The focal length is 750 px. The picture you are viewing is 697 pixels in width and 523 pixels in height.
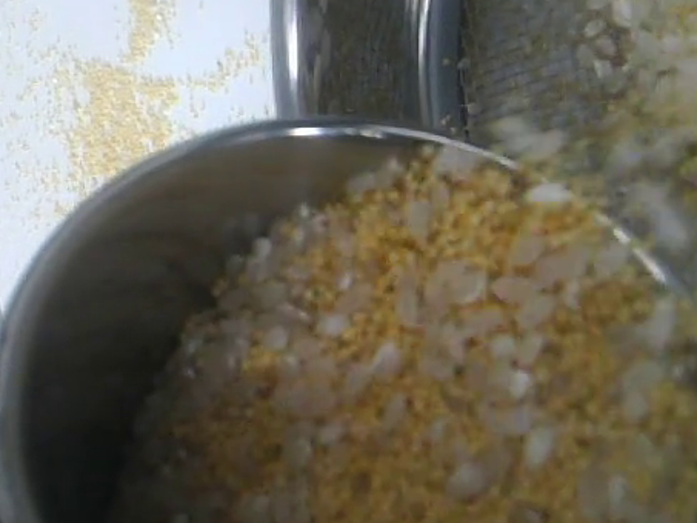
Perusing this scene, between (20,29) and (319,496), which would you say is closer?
(319,496)

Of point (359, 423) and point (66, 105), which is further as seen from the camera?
point (66, 105)

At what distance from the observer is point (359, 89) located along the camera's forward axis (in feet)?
0.520

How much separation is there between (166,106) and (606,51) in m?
0.183

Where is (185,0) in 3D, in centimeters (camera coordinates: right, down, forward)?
(-5.6, -9.0, 25.6)

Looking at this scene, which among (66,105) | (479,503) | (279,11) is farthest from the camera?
(66,105)

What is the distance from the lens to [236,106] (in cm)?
25.0

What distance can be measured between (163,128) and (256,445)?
0.722ft

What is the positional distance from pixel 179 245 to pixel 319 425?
0.033 m

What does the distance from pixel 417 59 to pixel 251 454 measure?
0.105m

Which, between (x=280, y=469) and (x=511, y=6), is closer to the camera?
(x=280, y=469)

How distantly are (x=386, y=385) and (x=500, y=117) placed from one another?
0.300 ft

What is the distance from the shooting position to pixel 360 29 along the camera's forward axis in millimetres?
155

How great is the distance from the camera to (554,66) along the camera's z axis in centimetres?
15.1

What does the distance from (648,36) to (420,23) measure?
0.154ft

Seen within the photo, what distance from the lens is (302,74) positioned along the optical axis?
14.8cm

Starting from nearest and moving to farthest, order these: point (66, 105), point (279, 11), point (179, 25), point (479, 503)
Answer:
point (479, 503) < point (279, 11) < point (179, 25) < point (66, 105)

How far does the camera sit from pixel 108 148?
325mm

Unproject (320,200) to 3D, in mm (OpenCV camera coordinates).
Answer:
(-4, -9, 107)

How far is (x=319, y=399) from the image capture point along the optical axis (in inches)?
3.49

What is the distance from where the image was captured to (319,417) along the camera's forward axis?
8.7cm

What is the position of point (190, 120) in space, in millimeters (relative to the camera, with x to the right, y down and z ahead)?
(-58, -52, 273)

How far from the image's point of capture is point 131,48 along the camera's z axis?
29.0 centimetres
